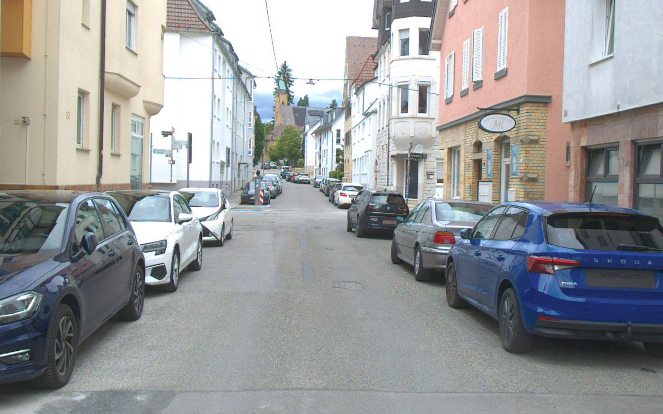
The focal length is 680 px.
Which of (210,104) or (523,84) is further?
(210,104)

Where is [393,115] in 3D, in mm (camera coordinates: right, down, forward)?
(3698, -5262, 40458)

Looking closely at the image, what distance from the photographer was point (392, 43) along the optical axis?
136ft

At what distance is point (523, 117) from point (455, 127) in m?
7.70

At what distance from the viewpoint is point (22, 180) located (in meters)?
15.4

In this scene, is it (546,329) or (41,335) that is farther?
(546,329)

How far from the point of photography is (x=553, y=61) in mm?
17573

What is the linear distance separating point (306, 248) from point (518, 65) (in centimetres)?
744

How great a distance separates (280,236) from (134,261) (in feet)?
44.5

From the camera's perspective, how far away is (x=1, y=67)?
12365 mm

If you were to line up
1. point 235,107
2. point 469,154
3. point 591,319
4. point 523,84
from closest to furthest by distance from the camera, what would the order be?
point 591,319, point 523,84, point 469,154, point 235,107

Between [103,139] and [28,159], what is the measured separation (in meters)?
3.26

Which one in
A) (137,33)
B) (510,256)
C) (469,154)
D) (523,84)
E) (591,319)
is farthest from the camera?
(469,154)

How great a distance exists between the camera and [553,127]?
1768 cm

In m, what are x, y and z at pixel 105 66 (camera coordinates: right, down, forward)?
(-6.22, -3.69, 18.47)

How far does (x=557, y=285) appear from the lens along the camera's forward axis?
20.3 feet

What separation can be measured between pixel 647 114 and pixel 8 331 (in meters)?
10.5

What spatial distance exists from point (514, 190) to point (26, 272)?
49.3 ft

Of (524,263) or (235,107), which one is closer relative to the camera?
(524,263)

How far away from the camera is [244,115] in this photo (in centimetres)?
6761

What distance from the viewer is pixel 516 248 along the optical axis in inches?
271

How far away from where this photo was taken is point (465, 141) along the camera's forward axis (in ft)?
79.0

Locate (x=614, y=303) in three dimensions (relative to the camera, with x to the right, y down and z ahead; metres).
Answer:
(2.37, 0.77, 5.73)
